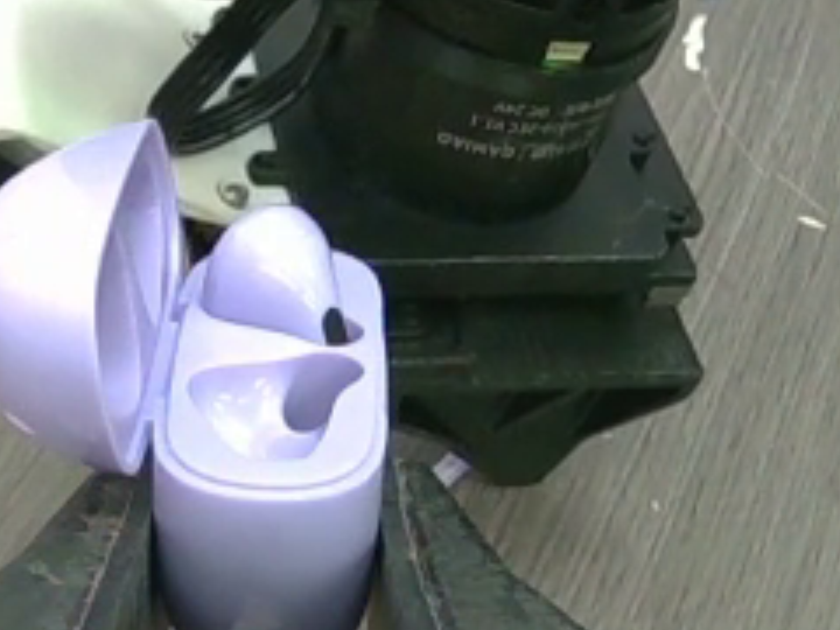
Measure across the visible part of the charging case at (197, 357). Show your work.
True size ≈ 4.7 cm
Opposite edges: (42, 163), (370, 573)
Size in pixels = √((370 − 42)² + (573 − 163)²) = 525 px
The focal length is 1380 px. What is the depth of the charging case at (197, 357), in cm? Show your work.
Depth = focal length × true size ÷ size in pixels = 1380 × 4.7 ÷ 525 = 12.4 cm
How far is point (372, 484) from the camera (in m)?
0.115
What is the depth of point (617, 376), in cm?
26.1
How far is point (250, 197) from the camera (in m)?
0.235
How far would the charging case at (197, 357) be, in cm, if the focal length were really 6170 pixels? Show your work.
Depth = focal length × true size ÷ size in pixels = 6170 × 4.7 ÷ 525 = 55.2 cm
